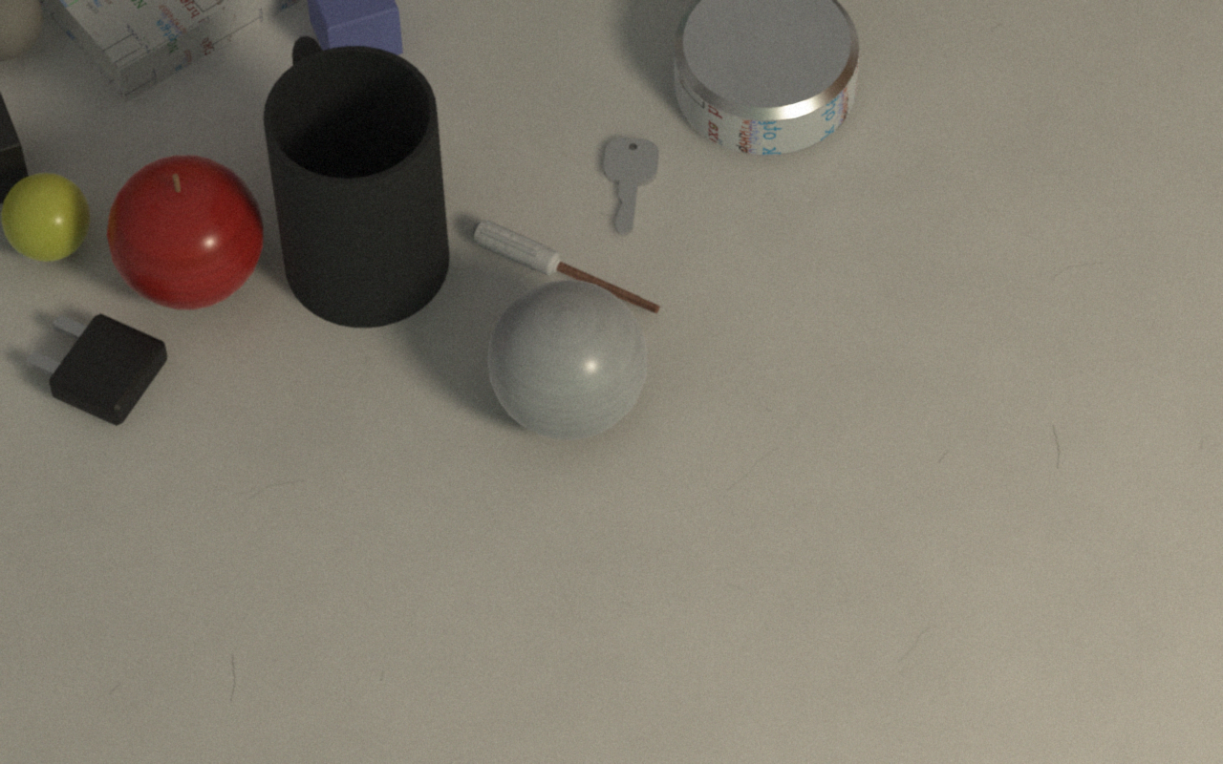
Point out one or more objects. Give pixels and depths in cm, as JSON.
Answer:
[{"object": "ball", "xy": [46, 217], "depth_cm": 178.2}, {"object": "key", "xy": [630, 174], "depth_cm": 183.1}]

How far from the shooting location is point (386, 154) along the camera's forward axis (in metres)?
1.799

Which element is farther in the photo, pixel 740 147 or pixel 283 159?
pixel 740 147

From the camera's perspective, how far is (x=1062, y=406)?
1761 millimetres

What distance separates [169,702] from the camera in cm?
168.6

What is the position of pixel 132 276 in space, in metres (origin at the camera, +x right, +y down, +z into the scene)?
(-0.211, -0.047, 1.762)

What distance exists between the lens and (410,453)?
1753mm

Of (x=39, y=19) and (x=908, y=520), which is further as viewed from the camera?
(x=39, y=19)

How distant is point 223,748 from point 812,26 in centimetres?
43.8

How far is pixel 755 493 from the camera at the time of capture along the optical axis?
68.45 inches

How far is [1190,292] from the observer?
70.61 inches

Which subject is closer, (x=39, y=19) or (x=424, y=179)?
(x=424, y=179)

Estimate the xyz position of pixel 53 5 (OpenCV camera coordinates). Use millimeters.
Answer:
(-264, -178, 1886)

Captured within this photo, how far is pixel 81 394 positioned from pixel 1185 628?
1.607ft

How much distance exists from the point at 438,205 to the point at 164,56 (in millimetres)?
182

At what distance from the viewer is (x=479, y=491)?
1741 millimetres

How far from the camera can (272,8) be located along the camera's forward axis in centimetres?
188.4

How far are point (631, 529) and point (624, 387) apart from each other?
0.208 feet
